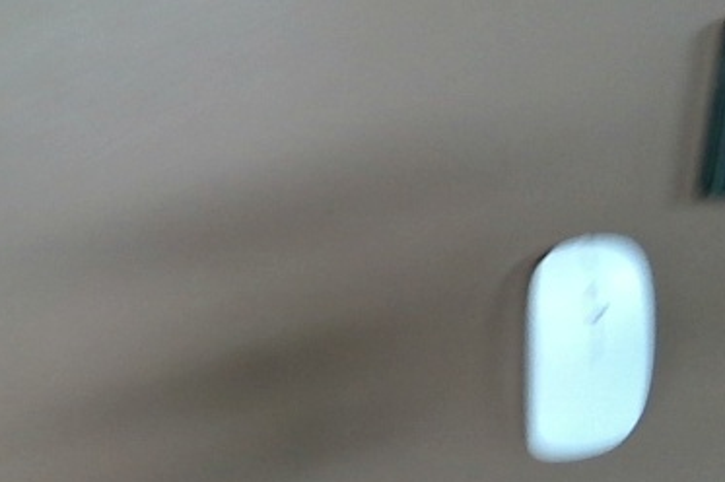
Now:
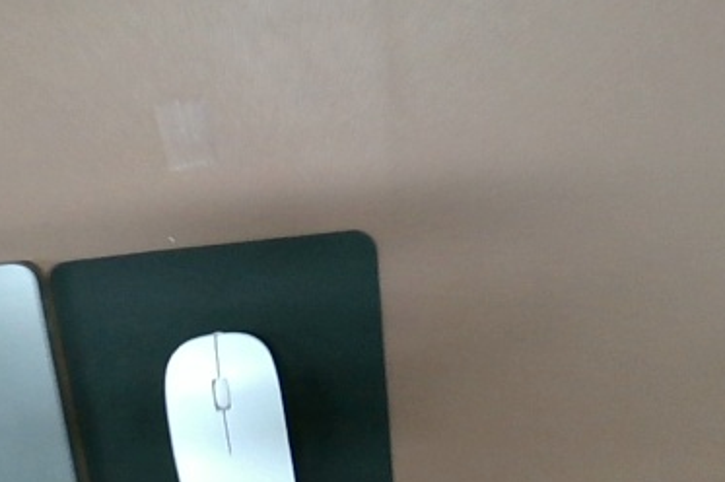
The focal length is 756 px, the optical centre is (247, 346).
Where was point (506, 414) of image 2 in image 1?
[41, 381]
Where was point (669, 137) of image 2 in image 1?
[92, 77]
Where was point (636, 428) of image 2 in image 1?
[171, 367]
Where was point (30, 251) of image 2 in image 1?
out of view
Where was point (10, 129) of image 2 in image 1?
out of view
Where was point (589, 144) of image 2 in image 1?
[19, 100]
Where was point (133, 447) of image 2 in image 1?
out of view
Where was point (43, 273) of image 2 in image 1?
out of view
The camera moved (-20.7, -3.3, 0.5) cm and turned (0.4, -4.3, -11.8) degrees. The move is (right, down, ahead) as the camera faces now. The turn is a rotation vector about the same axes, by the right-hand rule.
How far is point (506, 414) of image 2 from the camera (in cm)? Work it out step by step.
Same point in image 1: (41, 381)
Lens distortion: small
Without the rotation = (41, 381) rotated by (-0.4, 4.3, 11.8) degrees = (97, 349)
Disparity in x = 97 − 506 = -409 px
Pixels from centre = 97 − 247 = -150 px
Depth = (focal length × move right − pixels from centre × move ahead) ÷ disparity = (756 × (-20.7) − (-150) × 0.5) ÷ (-409) = (-15649.2 − (-75)) ÷ (-409) = -15574.2 ÷ (-409) = 38.1 cm
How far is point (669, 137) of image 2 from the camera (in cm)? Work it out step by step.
Same point in image 1: (92, 77)
Lens distortion: small
Without the rotation = (92, 77) rotated by (-0.4, 4.3, 11.8) degrees = (207, 66)
Disparity in x = 207 − 669 = -462 px
Pixels from centre = 207 − 247 = -40 px
Depth = (focal length × move right − pixels from centre × move ahead) ÷ disparity = (756 × (-20.7) − (-40) × 0.5) ÷ (-462) = (-15649.2 − (-20)) ÷ (-462) = -15629.2 ÷ (-462) = 33.8 cm
